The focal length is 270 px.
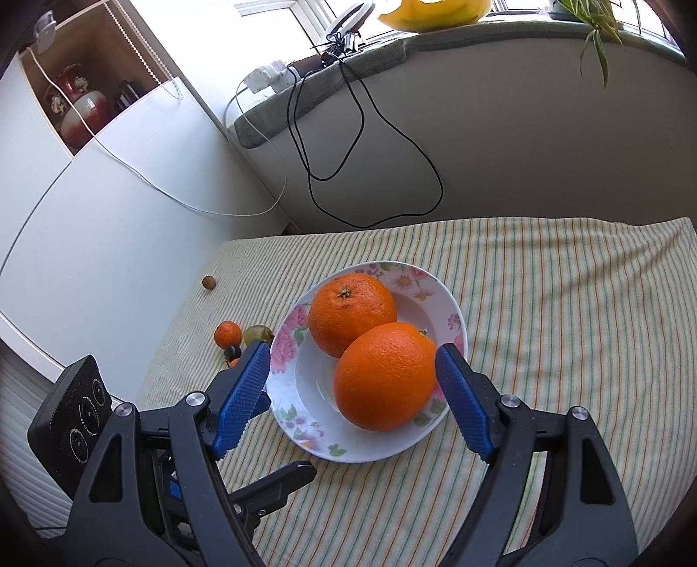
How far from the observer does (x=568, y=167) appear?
0.995 ft

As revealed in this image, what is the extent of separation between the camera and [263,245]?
450 mm

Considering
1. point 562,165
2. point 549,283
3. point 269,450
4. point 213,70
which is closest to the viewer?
point 549,283

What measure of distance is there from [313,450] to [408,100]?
45.3 cm

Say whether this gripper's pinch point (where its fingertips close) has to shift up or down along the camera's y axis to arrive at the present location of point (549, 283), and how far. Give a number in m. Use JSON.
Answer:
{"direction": "up", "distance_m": 0.030}

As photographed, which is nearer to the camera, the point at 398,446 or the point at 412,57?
the point at 398,446

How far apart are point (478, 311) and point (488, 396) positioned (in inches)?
6.05

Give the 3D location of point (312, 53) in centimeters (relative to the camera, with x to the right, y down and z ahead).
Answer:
(-7.9, -48.2, 43.1)

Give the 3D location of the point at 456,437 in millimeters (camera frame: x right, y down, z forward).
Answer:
(77, 117, 157)

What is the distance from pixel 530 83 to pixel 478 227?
0.808ft

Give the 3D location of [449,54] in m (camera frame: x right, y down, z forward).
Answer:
(0.139, -0.304, 0.256)

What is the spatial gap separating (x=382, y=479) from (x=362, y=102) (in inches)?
18.96

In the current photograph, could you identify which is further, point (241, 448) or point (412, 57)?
point (412, 57)

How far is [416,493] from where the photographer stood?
0.461ft

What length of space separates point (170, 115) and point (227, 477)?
65.8 centimetres

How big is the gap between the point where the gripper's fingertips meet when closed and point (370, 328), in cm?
6.7

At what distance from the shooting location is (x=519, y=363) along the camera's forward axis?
0.166 metres

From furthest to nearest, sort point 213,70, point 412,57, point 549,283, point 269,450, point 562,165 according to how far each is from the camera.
point 213,70 → point 562,165 → point 412,57 → point 269,450 → point 549,283

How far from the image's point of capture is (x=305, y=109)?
1.340 feet

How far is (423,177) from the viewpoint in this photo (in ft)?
1.507

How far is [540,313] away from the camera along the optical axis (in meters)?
0.180

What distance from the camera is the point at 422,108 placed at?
1.143 ft

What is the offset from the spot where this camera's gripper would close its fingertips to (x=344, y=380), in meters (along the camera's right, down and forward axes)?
(-0.004, 0.027, 0.025)

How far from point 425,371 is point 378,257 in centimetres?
17.7

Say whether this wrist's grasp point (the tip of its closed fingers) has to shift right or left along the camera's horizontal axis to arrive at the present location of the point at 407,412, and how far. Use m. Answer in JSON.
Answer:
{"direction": "right", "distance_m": 0.034}

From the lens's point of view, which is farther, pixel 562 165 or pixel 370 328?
pixel 562 165

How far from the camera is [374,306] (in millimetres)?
201
